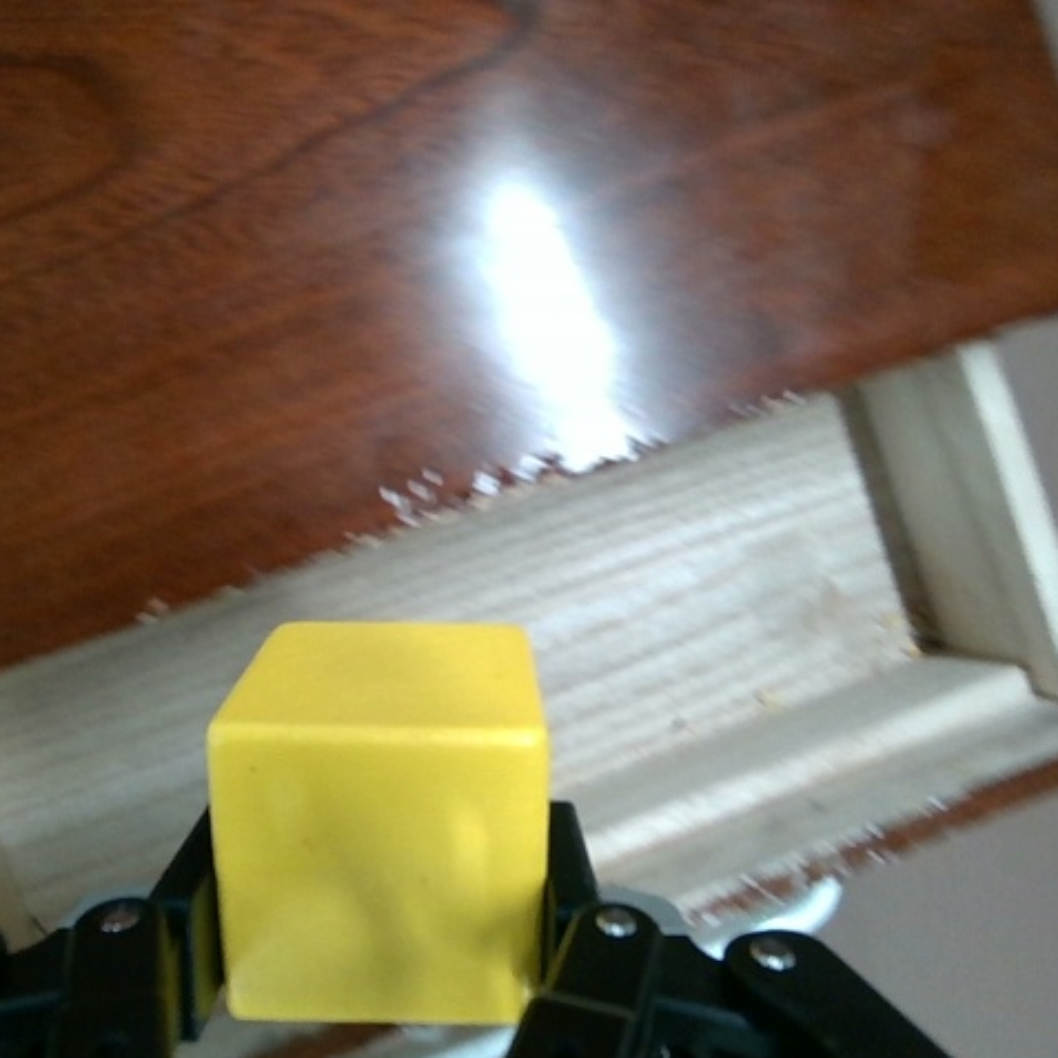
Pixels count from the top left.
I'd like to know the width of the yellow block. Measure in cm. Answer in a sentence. To fit around the yellow block, the fingers should spread 4.7 centimetres.
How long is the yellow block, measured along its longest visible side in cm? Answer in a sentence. The physical length of the yellow block comes to roughly 6.6 centimetres.
